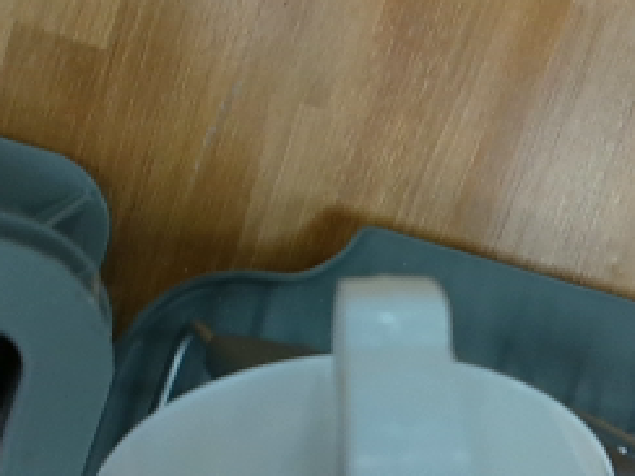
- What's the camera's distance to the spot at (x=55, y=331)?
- 144 mm
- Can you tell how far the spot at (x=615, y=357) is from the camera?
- 299 mm
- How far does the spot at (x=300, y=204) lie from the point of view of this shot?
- 276 mm
